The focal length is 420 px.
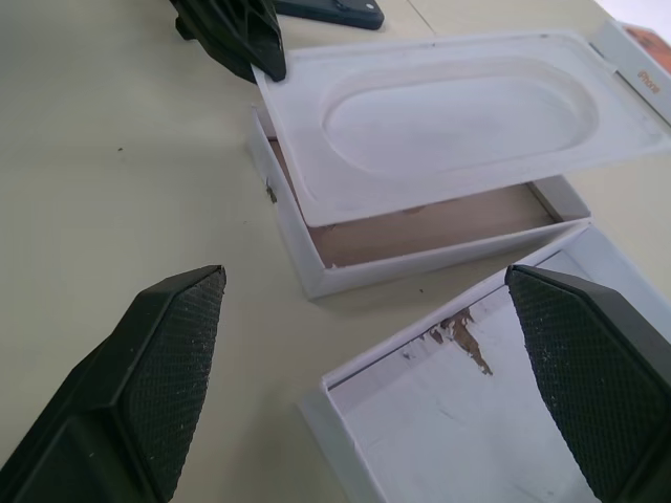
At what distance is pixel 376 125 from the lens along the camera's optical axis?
0.586 feet

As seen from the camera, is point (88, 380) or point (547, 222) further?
point (547, 222)

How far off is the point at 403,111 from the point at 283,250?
86 mm

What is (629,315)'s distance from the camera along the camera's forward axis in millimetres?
67

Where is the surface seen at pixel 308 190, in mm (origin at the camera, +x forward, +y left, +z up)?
(150, 8, 22)

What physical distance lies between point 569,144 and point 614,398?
0.16 metres

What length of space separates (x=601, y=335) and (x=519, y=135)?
14.3 cm

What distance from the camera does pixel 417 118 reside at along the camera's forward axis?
0.18m

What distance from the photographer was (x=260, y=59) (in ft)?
0.55

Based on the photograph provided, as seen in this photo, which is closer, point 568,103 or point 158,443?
point 158,443

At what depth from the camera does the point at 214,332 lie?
0.306 feet

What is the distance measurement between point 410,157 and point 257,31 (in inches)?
3.23

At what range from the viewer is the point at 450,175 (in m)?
0.17

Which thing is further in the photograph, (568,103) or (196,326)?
(568,103)

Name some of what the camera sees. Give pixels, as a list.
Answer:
- white box (346, 257)

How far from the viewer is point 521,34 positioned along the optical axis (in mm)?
213

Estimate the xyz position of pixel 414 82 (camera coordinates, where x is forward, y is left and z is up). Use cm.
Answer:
(19.4, -4.0, 8.0)

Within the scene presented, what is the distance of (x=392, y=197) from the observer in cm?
15.5
